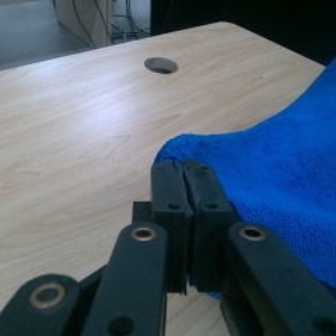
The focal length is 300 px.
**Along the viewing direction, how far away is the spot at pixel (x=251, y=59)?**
49.7 centimetres.

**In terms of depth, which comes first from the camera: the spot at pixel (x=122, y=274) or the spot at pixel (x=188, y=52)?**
The spot at pixel (x=122, y=274).

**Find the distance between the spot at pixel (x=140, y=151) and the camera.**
30.1 centimetres.

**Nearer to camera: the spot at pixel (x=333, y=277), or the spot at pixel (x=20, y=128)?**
The spot at pixel (x=333, y=277).

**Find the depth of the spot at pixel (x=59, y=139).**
29.5 centimetres.

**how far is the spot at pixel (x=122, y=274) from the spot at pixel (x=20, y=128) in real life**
28.2 centimetres.

